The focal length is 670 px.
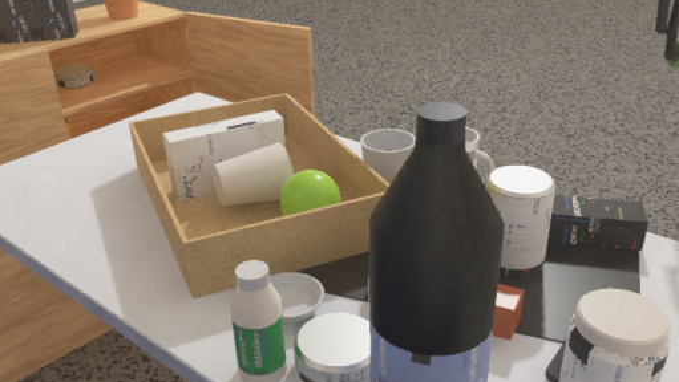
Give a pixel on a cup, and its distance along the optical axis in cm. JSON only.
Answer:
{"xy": [253, 177], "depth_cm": 88.3}

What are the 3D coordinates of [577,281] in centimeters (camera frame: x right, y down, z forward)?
(26.8, 10.3, 76.5)

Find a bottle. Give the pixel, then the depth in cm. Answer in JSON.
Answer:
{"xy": [258, 326], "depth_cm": 59.9}

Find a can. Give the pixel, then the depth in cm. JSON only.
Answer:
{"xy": [334, 353], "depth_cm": 62.2}

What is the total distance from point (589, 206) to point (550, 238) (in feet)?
0.198

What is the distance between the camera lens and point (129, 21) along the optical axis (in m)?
1.508

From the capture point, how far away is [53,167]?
106.6 centimetres

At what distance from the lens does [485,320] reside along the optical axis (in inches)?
17.62

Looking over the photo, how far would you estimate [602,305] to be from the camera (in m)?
0.516

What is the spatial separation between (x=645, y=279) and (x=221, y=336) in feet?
1.571

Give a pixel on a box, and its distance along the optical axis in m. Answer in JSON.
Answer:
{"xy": [215, 147], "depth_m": 0.936}

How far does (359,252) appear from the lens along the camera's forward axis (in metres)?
0.824

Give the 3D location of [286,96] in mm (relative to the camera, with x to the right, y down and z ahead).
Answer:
(-88, -156, 1102)

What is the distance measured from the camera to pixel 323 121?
9.299 feet

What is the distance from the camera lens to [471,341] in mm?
446

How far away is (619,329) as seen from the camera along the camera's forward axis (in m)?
0.492
